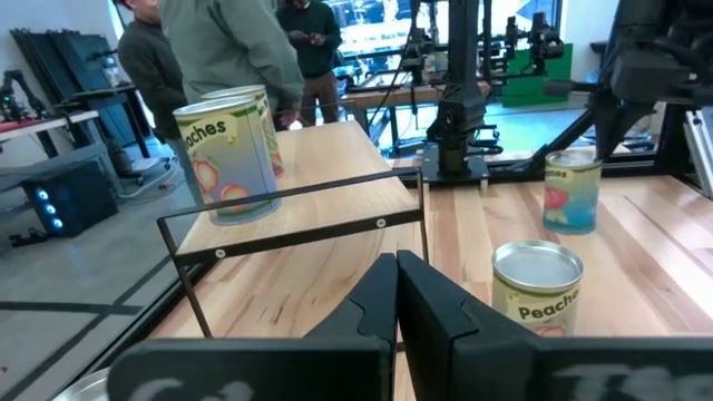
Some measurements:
For this photo, is the spot at (36, 106) or the spot at (652, 276) closer to the camera?

The spot at (652, 276), it seems.

What distance is the spot at (108, 116) from the camera at?

Its depth is about 3.57 meters.

Work out how far the spot at (81, 198) is from the camera's viewpoint.

About 2.76 meters from the camera.

how far behind the spot at (386, 263), depth-wise, is the spot at (566, 174)?

By about 0.38 meters.

What is the true 3D distance from the spot at (108, 116) to the spot at (81, 198)?

Roughly 1.22 meters.

Tell me how far into the scene the spot at (13, 285) sits, measured from the camera.

2.16 meters, roughly.

Find the distance between the spot at (36, 106) and the spot at (566, 174).

They're about 4.14 meters apart.

How much is the distance from the spot at (386, 263) to the spot at (652, 276)?

It's about 0.44 meters.

